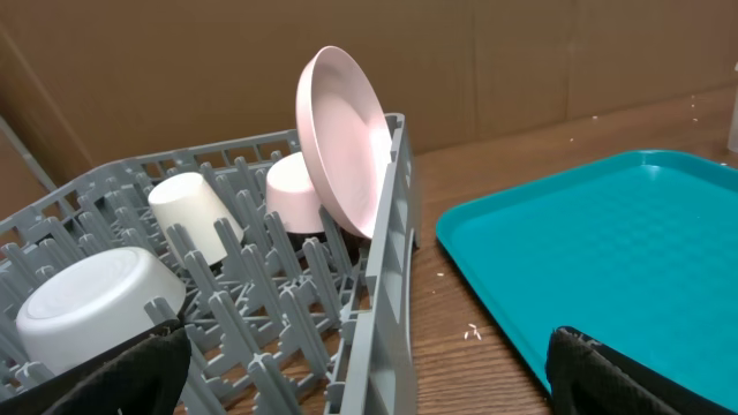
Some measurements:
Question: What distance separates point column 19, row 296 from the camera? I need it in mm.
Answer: I'd say 377 mm.

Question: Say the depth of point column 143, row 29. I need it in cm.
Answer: Approximately 49.6 cm.

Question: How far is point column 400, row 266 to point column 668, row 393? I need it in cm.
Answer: Somewhere around 22.5 cm.

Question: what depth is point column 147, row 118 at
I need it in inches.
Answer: Around 22.0 in.

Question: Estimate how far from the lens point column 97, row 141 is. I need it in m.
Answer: Its depth is about 0.572 m.

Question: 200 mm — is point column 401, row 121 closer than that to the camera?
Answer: no

